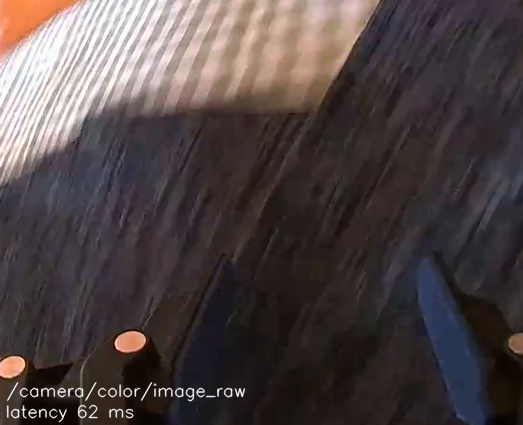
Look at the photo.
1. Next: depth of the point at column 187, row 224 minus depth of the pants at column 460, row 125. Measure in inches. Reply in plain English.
Relative to the pants at column 460, row 125, the point at column 187, row 224 is further back by 3.0in.
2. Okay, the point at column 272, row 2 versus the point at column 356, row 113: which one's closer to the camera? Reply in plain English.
Of the point at column 272, row 2 and the point at column 356, row 113, the camera is closer to the point at column 356, row 113.
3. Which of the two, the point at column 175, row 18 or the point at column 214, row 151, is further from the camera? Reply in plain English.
For the point at column 175, row 18 versus the point at column 214, row 151, the deeper object is the point at column 175, row 18.
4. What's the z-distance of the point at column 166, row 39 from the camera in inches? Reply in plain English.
The z-distance from the camera to the point at column 166, row 39 is 14.7in.
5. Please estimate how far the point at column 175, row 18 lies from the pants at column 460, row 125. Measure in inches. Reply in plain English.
From the point at column 175, row 18 to the pants at column 460, row 125 it is 12.3in.
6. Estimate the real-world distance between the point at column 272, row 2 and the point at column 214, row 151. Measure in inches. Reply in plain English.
The direct distance between the point at column 272, row 2 and the point at column 214, row 151 works out to 5.4in.
